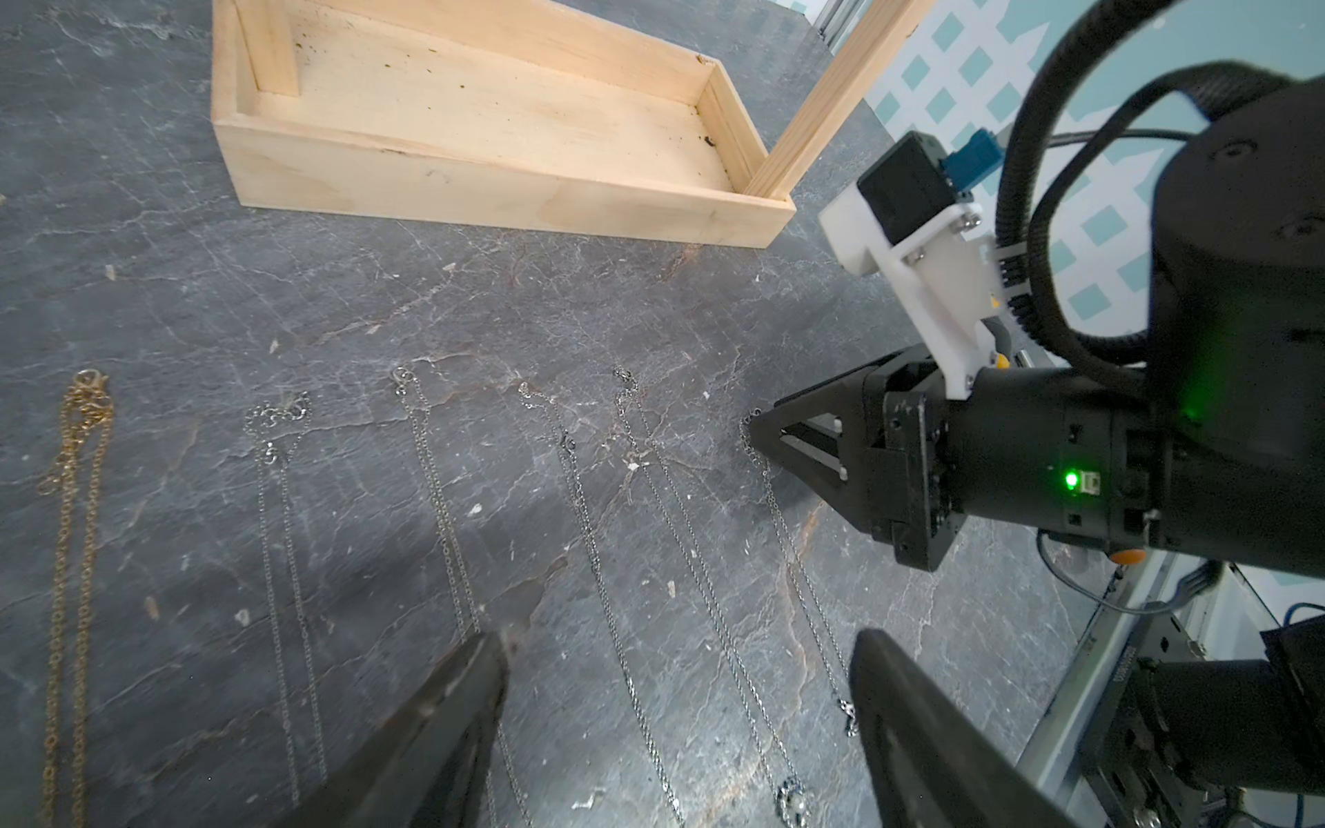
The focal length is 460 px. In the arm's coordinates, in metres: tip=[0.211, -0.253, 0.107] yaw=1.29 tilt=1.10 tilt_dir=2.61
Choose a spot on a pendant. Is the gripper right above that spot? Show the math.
Pendant: at (793, 800)
Going straight down, the gripper lands at: (553, 687)
Offset right in the image ≈ 0.104 m
Offset up in the image ≈ -0.036 m
Image right, in the arm's axes = (cos(yaw), sin(yaw)) = (cos(1.29), sin(1.29)) = (0.277, 0.961)
Image up, in the arm's axes = (-sin(yaw), cos(yaw)) = (-0.961, 0.277)
Move = offset right * image right + offset up * image up = 0.104 * (0.277, 0.961) + (-0.036) * (-0.961, 0.277) = (0.063, 0.090) m
New position = tip + move = (0.211, -0.253) + (0.063, 0.090) = (0.274, -0.163) m
Distance to move = sqrt(0.063^2 + 0.090^2) = 0.110 m
Lined up (within 0.02 m)? 0.110 >= 0.02, so no
